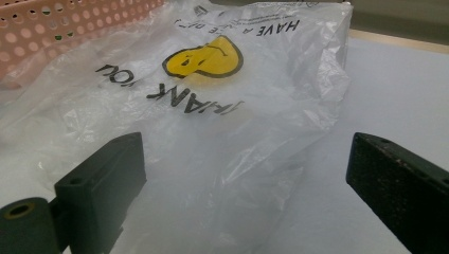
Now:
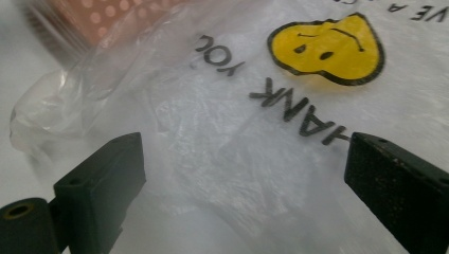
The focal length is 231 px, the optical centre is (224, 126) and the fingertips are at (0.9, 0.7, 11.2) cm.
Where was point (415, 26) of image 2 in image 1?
[258, 39]
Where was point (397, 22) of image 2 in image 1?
[248, 38]
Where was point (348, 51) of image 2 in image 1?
[216, 56]
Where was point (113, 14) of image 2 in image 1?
[23, 53]
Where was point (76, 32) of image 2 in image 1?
out of view
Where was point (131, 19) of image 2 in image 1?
[41, 58]
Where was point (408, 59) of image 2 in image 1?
[257, 57]
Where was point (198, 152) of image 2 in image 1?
[102, 139]
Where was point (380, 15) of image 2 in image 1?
[237, 35]
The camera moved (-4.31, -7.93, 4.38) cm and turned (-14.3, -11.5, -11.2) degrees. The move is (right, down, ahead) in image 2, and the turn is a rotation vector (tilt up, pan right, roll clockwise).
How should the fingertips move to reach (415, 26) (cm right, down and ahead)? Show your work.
Match in image 1: (258, 39)
Lens distortion: small
With the camera's turn undone = (258, 39) rotated by (14.3, 11.5, 11.2) degrees = (343, -28)
Disparity in x = 343 − 415 = -72 px
Pixels from centre = 343 − 224 = 119 px
Depth = (focal length × move right − pixels from centre × move ahead) ÷ disparity = (231 × (-4.31) − 119 × 4.38) ÷ (-72) = (-995.61 − 521.22) ÷ (-72) = -1516.83 ÷ (-72) = 21.1 cm
Right of the camera ≈ 17.7 cm
Down from the camera ≈ -9.2 cm
Offset = (right, down, depth) − fingertips = (17.7, -9.2, 21.1) − (0.9, 0.7, 11.2) = (16.8, -9.9, 9.9) cm
Would closing now pinch that exact spot? no
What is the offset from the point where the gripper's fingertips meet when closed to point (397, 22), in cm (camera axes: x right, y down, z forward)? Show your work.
Match in image 1: (248, 38)
Lens distortion: small
With the camera's turn undone = (248, 38) rotated by (14.3, 11.5, 11.2) degrees = (331, -31)
Disparity in x = 331 − 397 = -66 px
Pixels from centre = 331 − 224 = 107 px
Depth = (focal length × move right − pixels from centre × move ahead) ÷ disparity = (231 × (-4.31) − 107 × 4.38) ÷ (-66) = (-995.61 − 468.66) ÷ (-66) = -1464.27 ÷ (-66) = 22.2 cm
Right of the camera ≈ 16.9 cm
Down from the camera ≈ -10.1 cm
Offset = (right, down, depth) − fingertips = (16.9, -10.1, 22.2) − (0.9, 0.7, 11.2) = (16.0, -10.8, 11.0) cm
Would closing now pinch that exact spot? no
